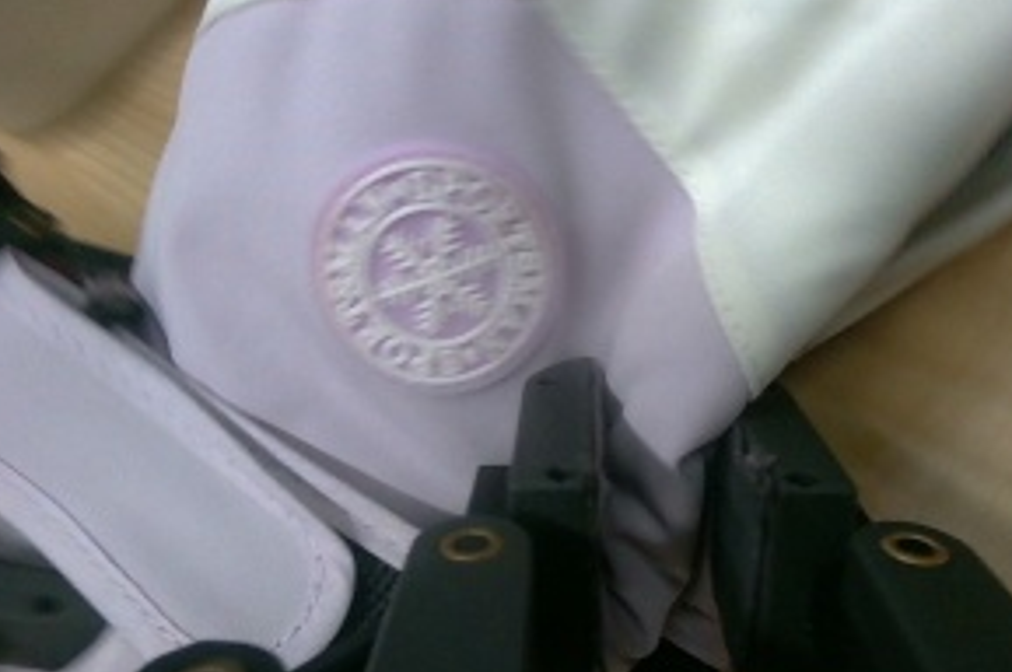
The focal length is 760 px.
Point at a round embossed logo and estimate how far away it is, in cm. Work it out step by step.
Pixel: (432, 246)
Edges: (434, 152), (434, 386)
Span in the image = 386 - 152 = 234 px
Actual span ≈ 2.8 cm
Depth = focal length · actual span / span in the image = 760 · 2.8 / 234 = 9.1 cm
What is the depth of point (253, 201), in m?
0.091
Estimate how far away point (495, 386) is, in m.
0.094
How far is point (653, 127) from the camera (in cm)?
9.1
